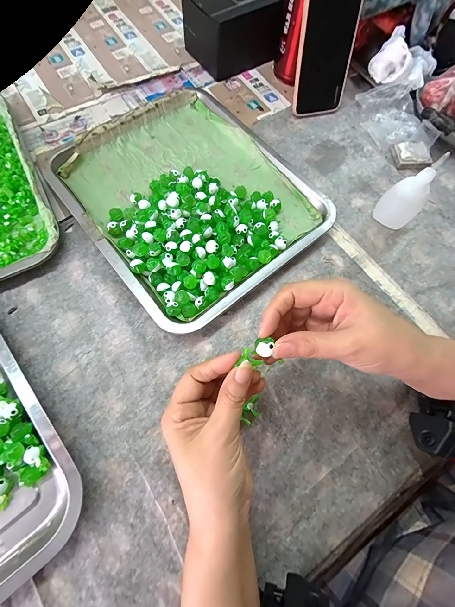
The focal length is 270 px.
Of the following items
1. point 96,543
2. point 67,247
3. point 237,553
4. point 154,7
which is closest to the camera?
point 237,553

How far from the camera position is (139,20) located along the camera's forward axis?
47.7 centimetres

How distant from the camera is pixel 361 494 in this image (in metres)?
0.25

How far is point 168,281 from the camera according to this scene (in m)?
0.30

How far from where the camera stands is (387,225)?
34.8cm

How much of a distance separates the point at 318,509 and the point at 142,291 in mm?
269

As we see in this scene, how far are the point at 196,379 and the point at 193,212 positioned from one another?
0.21m

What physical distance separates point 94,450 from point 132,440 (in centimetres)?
3.6

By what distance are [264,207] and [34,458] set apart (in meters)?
0.35

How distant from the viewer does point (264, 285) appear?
31.3cm

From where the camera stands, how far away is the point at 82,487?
226 mm

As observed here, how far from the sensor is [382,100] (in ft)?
1.32

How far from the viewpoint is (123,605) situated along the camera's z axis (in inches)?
8.39

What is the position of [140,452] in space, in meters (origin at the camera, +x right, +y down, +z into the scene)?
(-0.082, 0.141, 0.251)

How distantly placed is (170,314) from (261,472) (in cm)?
17.6

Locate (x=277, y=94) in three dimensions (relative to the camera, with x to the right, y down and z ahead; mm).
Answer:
(81, -340, 431)

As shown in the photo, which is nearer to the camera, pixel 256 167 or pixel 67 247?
pixel 67 247

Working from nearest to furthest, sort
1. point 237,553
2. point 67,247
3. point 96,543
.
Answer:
1. point 237,553
2. point 96,543
3. point 67,247

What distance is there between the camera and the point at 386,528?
0.28 m

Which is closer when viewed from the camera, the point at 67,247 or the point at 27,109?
the point at 67,247

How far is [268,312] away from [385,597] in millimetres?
247

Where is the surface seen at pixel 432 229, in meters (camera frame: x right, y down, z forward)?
(0.270, -0.097, 0.349)

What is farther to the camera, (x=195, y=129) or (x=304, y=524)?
(x=195, y=129)
